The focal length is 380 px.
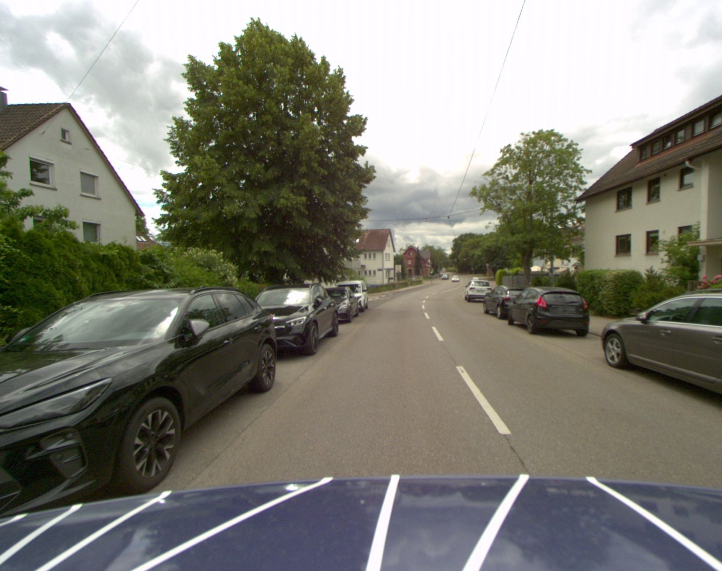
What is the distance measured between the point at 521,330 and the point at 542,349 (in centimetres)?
411

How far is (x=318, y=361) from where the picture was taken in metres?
8.58

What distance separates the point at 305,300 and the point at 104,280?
4.47 meters

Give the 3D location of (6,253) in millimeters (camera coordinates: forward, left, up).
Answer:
(7232, 6072, 555)

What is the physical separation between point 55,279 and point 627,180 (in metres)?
25.0

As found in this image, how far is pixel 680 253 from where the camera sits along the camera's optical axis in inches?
578

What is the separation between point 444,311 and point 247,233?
11819 millimetres

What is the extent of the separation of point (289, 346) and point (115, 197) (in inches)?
890

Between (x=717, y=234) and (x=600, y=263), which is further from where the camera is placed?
(x=600, y=263)

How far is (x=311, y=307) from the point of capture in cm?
1066

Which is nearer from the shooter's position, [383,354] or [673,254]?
[383,354]

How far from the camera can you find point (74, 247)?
8529mm

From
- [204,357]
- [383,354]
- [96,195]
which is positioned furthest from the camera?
[96,195]

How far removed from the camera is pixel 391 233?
74.7m

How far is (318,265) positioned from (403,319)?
7350 millimetres

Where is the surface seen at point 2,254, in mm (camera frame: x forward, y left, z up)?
(7215, 6127, 527)

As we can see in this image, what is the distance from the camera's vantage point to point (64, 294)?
789cm

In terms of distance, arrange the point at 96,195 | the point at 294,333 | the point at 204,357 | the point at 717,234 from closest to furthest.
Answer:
the point at 204,357
the point at 294,333
the point at 717,234
the point at 96,195

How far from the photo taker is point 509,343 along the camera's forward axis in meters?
10.3

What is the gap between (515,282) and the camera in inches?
1440

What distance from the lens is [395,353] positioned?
28.8 ft

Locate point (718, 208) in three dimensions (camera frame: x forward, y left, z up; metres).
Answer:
(13.82, -14.20, 3.03)

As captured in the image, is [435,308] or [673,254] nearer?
[673,254]
